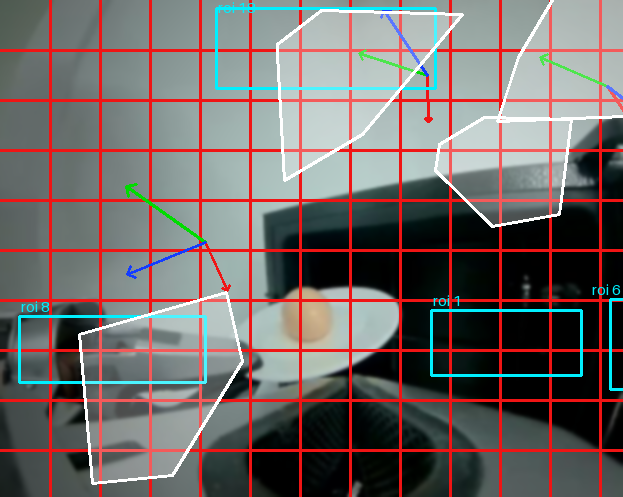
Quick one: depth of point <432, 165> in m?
0.743
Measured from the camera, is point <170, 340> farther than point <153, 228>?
No
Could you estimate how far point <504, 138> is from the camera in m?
0.581
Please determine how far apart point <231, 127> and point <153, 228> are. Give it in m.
0.264
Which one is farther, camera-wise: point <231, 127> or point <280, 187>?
point <280, 187>
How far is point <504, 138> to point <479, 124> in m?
0.099
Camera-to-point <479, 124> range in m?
0.628
